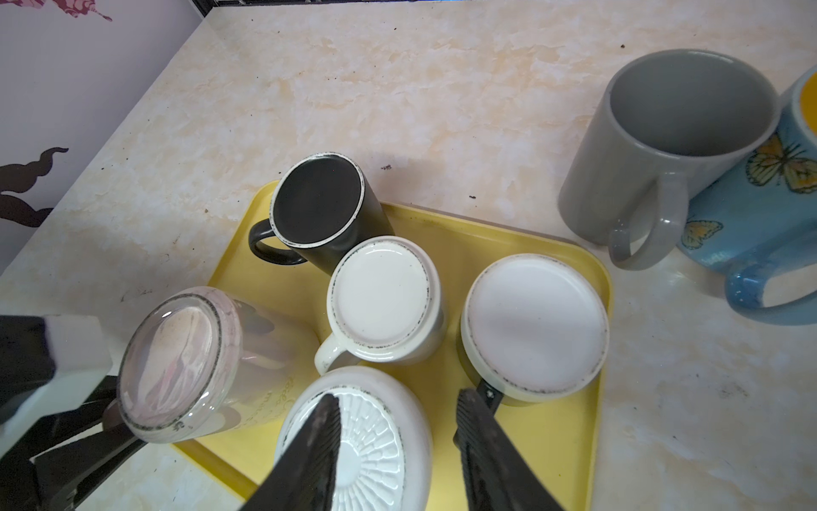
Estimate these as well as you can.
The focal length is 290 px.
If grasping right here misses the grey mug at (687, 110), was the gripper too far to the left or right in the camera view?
Left

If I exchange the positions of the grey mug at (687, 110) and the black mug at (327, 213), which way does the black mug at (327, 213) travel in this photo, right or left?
Right

